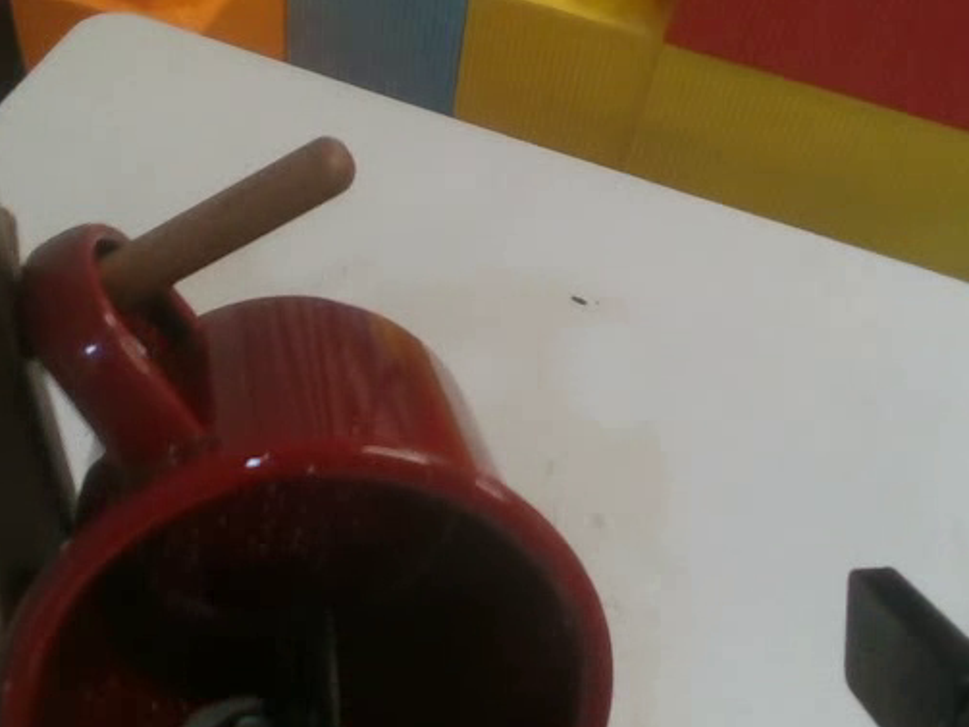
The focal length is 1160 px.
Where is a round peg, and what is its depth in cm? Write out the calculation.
Location: (239, 207)
Edge pixels: (107, 288), (350, 154)
Span in the image = sqrt((350 - 107)^2 + (288 - 154)^2) = 277 px
Real span ≈ 4.5 cm
Distance = focal length * real span / span in the image = 1160 * 4.5 / 277 = 18.8 cm
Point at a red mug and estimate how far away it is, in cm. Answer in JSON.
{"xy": [347, 538], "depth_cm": 23.6}
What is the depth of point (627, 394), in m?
0.540
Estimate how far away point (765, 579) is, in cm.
48.7
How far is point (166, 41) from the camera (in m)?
0.666
